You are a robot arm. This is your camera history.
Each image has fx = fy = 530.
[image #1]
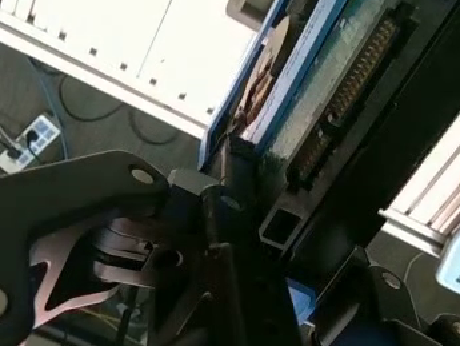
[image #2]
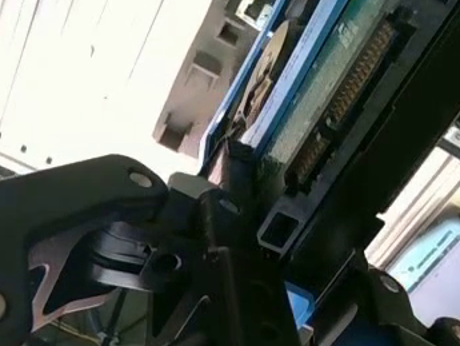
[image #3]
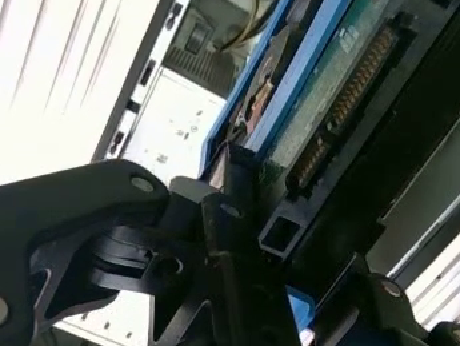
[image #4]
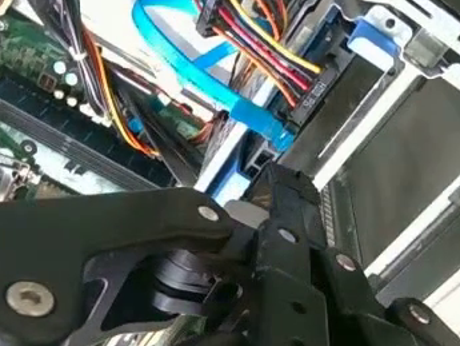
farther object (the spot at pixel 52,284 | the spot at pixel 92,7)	spot at pixel 92,7
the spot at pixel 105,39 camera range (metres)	0.362
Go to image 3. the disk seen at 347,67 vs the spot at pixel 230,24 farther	spot at pixel 230,24
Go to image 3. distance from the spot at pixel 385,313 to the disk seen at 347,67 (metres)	0.056
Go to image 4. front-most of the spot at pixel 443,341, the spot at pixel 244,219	spot at pixel 443,341
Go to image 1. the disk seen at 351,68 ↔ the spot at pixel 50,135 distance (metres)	1.612
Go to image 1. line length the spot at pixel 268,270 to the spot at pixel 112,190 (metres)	0.035
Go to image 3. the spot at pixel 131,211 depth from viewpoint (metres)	0.106
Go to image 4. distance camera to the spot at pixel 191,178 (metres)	0.309
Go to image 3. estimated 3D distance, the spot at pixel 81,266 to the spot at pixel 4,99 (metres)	0.651
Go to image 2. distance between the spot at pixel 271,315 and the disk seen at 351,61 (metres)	0.060
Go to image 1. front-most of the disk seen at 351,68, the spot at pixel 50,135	disk seen at 351,68
